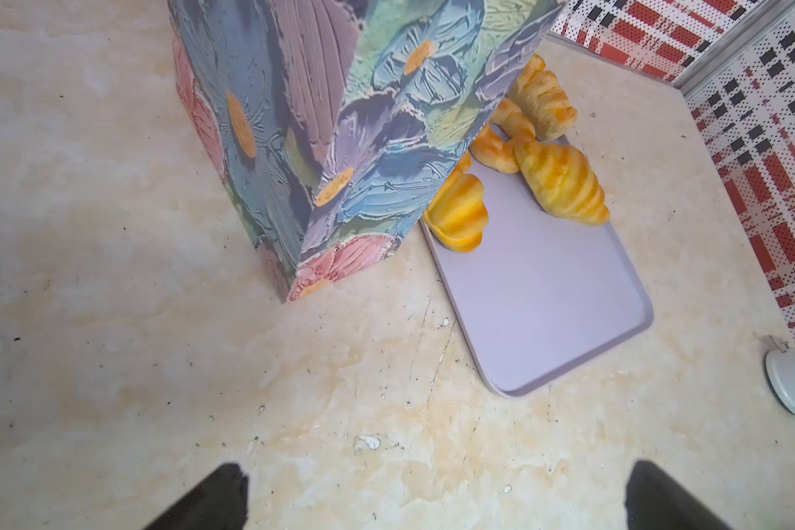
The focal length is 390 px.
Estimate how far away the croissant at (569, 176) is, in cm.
42.8
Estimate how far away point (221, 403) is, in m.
0.27
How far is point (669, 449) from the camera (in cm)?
42.3
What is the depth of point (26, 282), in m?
0.25
